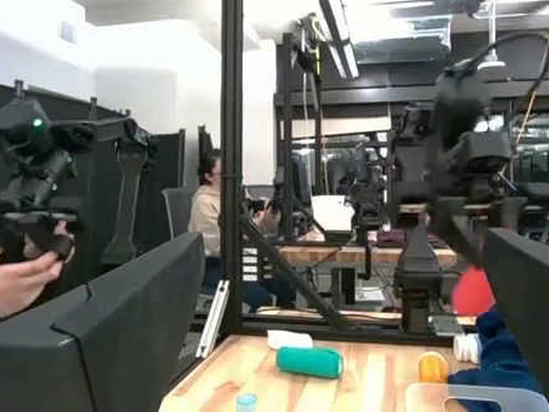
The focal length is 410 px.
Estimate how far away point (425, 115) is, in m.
0.53
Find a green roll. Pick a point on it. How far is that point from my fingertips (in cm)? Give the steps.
Where the fingertips would meet: at (354, 255), depth: about 10.9 cm
Green roll: at (305, 361), depth: about 61.8 cm
Forward = object depth - fingertip depth = 61.8 - 10.9 = 50.9 cm
Right of the fingertips: about -2.5 cm
Down from the fingertips: about 24.7 cm
Distance = sqrt(forward^2 + right^2 + down^2) = sqrt(50.9^2 + (-2.5)^2 + 24.7^2) = 56.6 cm
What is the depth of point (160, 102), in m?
3.56
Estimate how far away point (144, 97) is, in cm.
357.4
